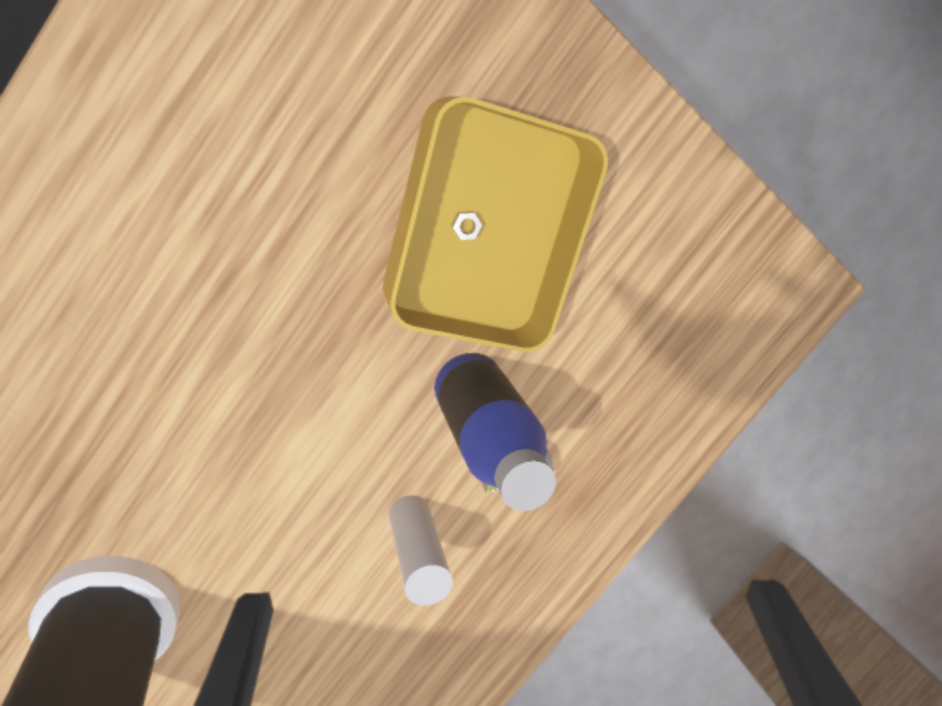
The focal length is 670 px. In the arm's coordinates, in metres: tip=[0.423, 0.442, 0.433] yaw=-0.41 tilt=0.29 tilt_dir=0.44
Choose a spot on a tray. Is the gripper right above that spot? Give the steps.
Tray: at (515, 214)
Spot straight below the gripper: (354, 228)
Gap right in the image: about 0.103 m
Gap up in the image: about 0.006 m
Image right, in the arm's axes = (cos(yaw), sin(yaw)) = (cos(-0.41), sin(-0.41)) = (0.917, -0.399)
Image up, in the arm's axes = (-sin(yaw), cos(yaw)) = (0.399, 0.917)
Move = gap right * image right + gap up * image up = 0.103 * (0.917, -0.399) + 0.006 * (0.399, 0.917) = (0.097, -0.036) m
Goal = tip + move = (0.423, 0.442) + (0.097, -0.036) = (0.520, 0.406) m
Length of the move = sqrt(0.097^2 + (-0.036)^2) = 0.103 m
Lined up (within 0.02 m)? 0.103 >= 0.02, so no
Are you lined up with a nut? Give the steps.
Nut: at (471, 231)
Spot straight below the gripper: (354, 228)
Gap right in the image: about 0.073 m
Gap up in the image: about -0.003 m
Image right, in the arm's axes = (cos(yaw), sin(yaw)) = (cos(-0.41), sin(-0.41)) = (0.917, -0.399)
Image up, in the arm's axes = (-sin(yaw), cos(yaw)) = (0.399, 0.917)
Move = gap right * image right + gap up * image up = 0.073 * (0.917, -0.399) + (-0.003) * (0.399, 0.917) = (0.066, -0.032) m
Goal = tip + move = (0.423, 0.442) + (0.066, -0.032) = (0.489, 0.410) m
Length of the move = sqrt(0.066^2 + (-0.032)^2) = 0.073 m
Lined up (within 0.02 m)? 0.073 >= 0.02, so no
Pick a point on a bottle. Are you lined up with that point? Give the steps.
Bottle: at (495, 430)
Spot straight below the gripper: (354, 228)
Gap right in the image: about 0.063 m
Gap up in the image: about -0.096 m
Image right, in the arm's axes = (cos(yaw), sin(yaw)) = (cos(-0.41), sin(-0.41)) = (0.917, -0.399)
Image up, in the arm's axes = (-sin(yaw), cos(yaw)) = (0.399, 0.917)
Move = gap right * image right + gap up * image up = 0.063 * (0.917, -0.399) + (-0.096) * (0.399, 0.917) = (0.019, -0.113) m
Goal = tip + move = (0.423, 0.442) + (0.019, -0.113) = (0.442, 0.329) m
Length of the move = sqrt(0.019^2 + (-0.113)^2) = 0.115 m
Lined up (within 0.02 m)? 0.115 >= 0.02, so no
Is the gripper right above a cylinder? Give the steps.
Cylinder: at (420, 552)
Spot straight below the gripper: (354, 228)
Gap right in the image: about 0.025 m
Gap up in the image: about -0.198 m
Image right, in the arm's axes = (cos(yaw), sin(yaw)) = (cos(-0.41), sin(-0.41)) = (0.917, -0.399)
Image up, in the arm's axes = (-sin(yaw), cos(yaw)) = (0.399, 0.917)
Move = gap right * image right + gap up * image up = 0.025 * (0.917, -0.399) + (-0.198) * (0.399, 0.917) = (-0.056, -0.192) m
Goal = tip + move = (0.423, 0.442) + (-0.056, -0.192) = (0.367, 0.250) m
Length of the move = sqrt((-0.056)^2 + (-0.192)^2) = 0.200 m
Lined up (within 0.02 m)? 0.200 >= 0.02, so no
